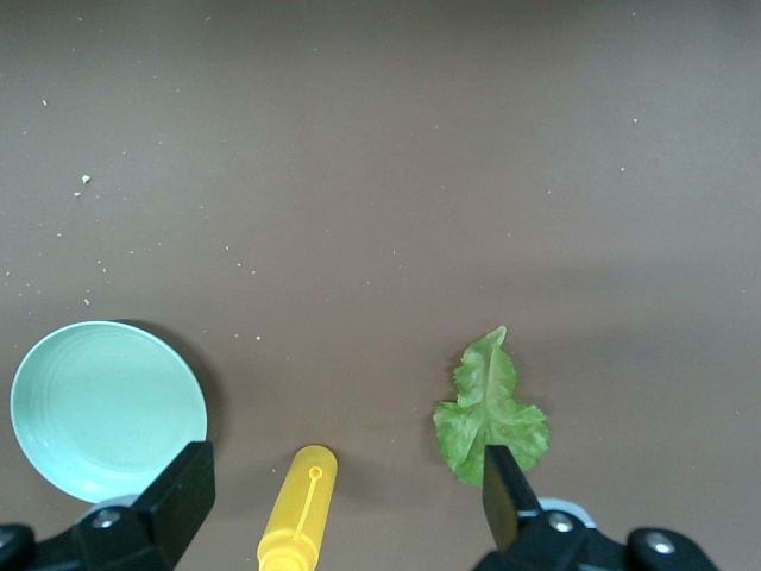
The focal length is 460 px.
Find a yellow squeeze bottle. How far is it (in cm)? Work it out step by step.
Pixel: (297, 512)
Opposite edges: (275, 504), (327, 515)
Apparent size = sqrt((327 - 275)^2 + (515 - 504)^2) = 53 px
Physical size ≈ 4.6 cm
Depth = focal length * physical size / apparent size = 460 * 4.6 / 53 = 39.9 cm
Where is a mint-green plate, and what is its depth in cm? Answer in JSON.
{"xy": [102, 409], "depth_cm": 47.8}
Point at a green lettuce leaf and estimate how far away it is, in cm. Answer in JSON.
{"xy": [489, 409], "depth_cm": 46.7}
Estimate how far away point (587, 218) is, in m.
0.447
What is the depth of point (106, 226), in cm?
45.4
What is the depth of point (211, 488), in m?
0.149
